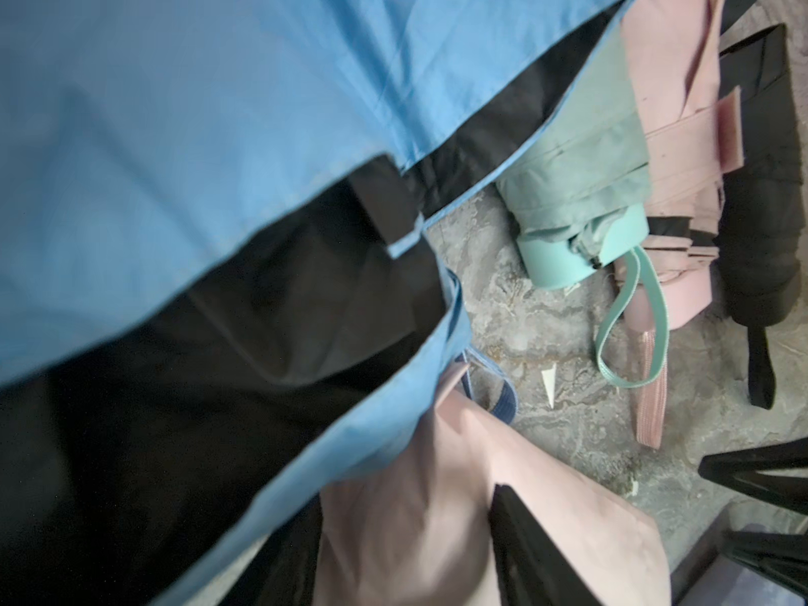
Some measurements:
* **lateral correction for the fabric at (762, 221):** right
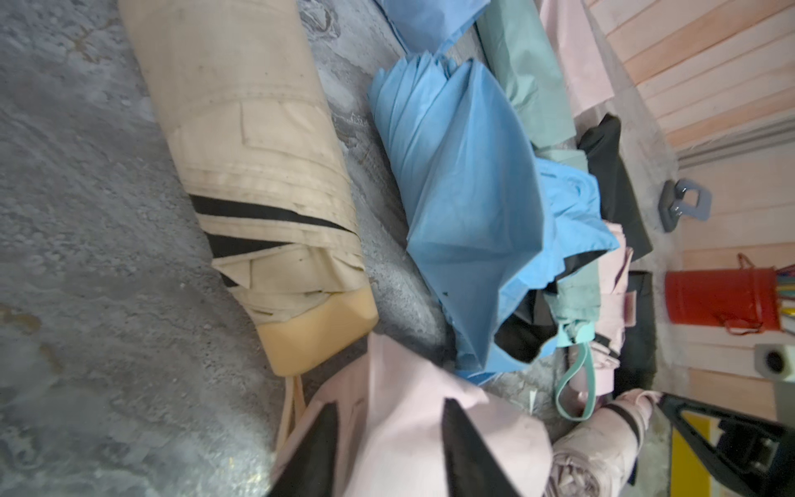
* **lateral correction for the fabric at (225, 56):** left
